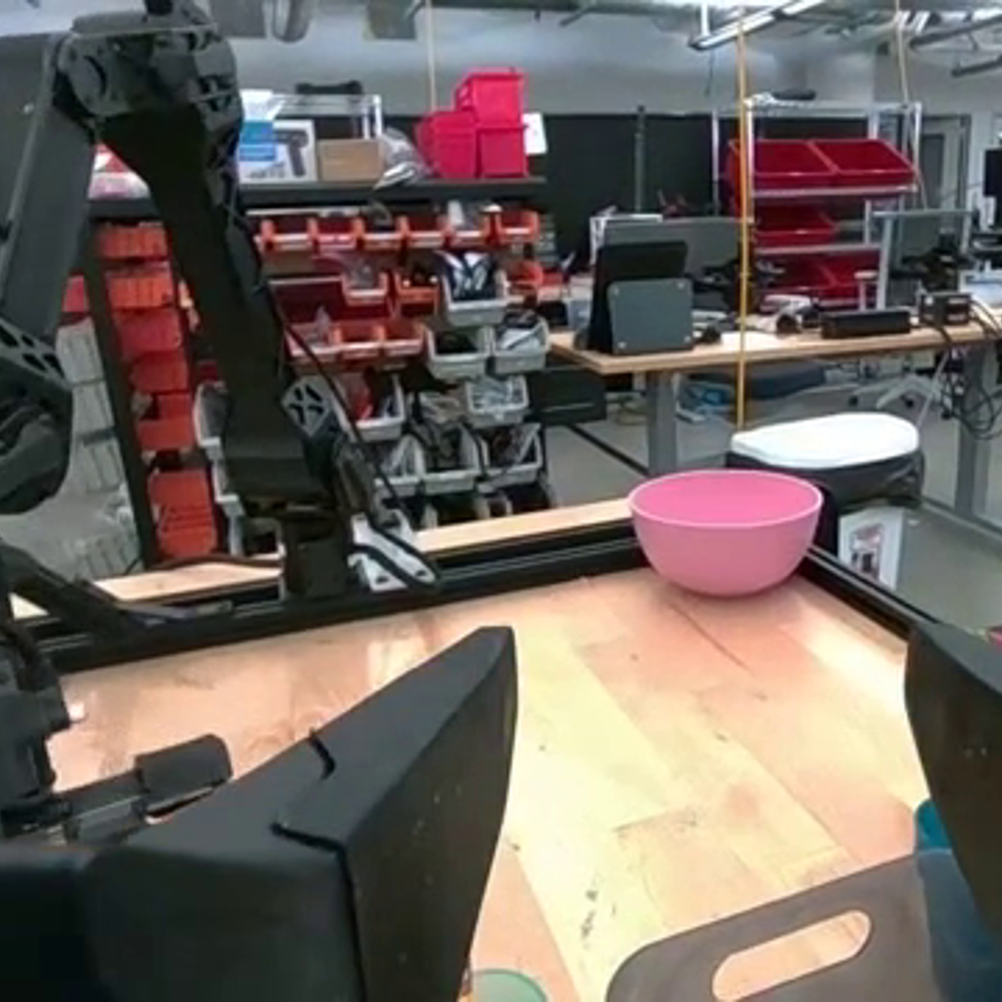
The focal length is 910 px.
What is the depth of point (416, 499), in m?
2.302
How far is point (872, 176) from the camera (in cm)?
495.5
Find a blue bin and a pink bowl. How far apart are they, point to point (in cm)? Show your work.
Blue bin: at (967, 961), depth ≈ 30.4 cm
Pink bowl: at (713, 555), depth ≈ 66.1 cm
Gap in the image plane ≈ 12.8 cm
Depth gap = 66.1 - 30.4 = 35.7 cm
Straight-line distance = sqrt(gap in the image plane^2 + depth gap^2) = sqrt(12.8^2 + 35.7^2) = 37.9 cm
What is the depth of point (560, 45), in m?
5.057
